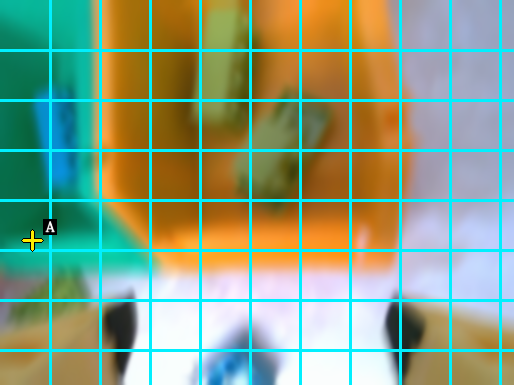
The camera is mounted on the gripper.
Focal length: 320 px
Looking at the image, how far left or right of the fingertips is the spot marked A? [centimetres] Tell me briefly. For the spot marked A: 13.6 centimeters to the left.
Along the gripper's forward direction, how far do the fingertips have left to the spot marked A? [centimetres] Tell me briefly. I'd say 9.0 centimeters.
